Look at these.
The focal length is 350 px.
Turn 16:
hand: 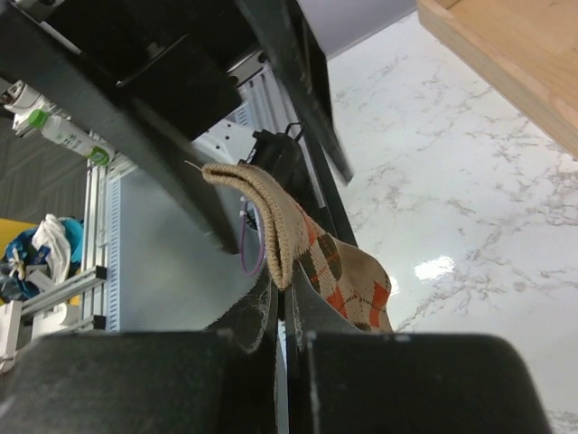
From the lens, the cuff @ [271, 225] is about 12.2 centimeters away.
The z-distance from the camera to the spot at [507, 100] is 50.8 centimeters.
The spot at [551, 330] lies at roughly 39.5 centimeters from the camera.
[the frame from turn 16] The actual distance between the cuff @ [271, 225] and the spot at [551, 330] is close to 42.8 centimeters.
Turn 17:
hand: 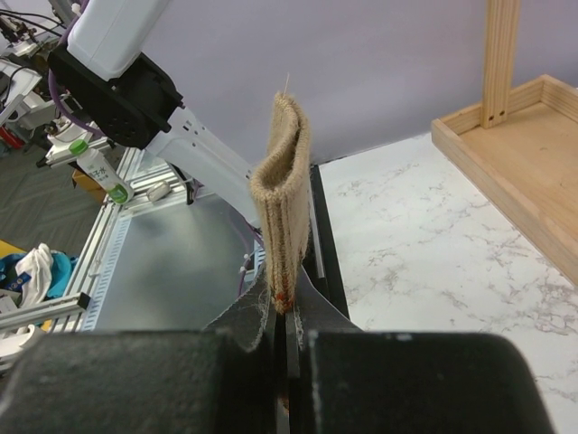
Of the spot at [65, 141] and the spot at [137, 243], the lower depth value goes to the spot at [137, 243].
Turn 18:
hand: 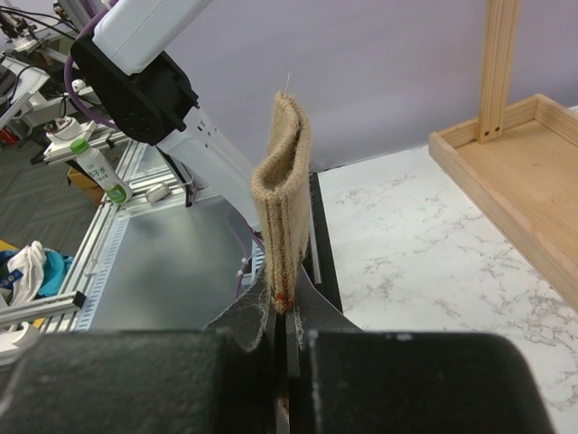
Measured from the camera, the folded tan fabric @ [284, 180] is 8.0 centimeters away.
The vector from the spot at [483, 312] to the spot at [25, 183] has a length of 382.5 centimeters.
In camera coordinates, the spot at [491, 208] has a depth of 58.1 centimeters.
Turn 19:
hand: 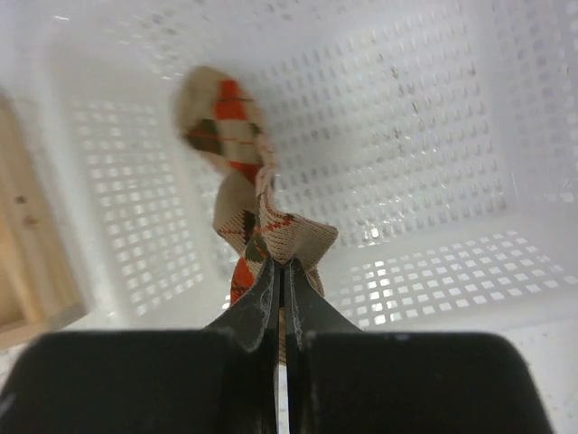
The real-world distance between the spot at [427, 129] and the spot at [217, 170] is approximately 18.4 centimeters.
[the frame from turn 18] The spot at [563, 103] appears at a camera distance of 78.2 centimeters.
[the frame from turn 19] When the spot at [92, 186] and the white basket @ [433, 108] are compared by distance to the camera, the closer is the spot at [92, 186].
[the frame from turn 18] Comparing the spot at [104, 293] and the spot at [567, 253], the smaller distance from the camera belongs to the spot at [567, 253].
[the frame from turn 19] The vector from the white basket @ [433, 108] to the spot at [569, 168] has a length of 11.1 centimeters.
